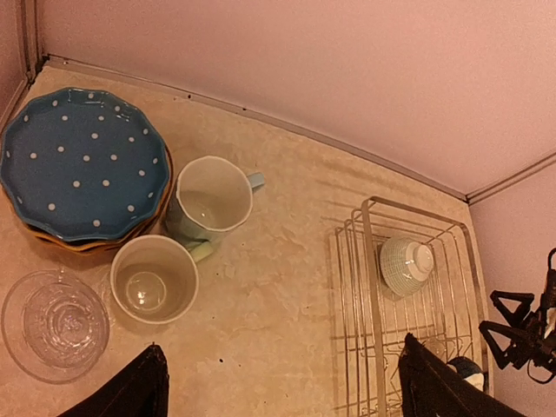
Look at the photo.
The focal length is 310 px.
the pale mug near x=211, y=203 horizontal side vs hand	Left
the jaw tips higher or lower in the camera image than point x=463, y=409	Higher
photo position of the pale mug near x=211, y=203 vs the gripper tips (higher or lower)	Higher
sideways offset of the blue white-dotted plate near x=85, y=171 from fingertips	21 cm to the left
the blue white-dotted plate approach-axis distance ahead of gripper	21 cm
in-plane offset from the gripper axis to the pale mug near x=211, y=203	8 cm to the left, 6 cm down
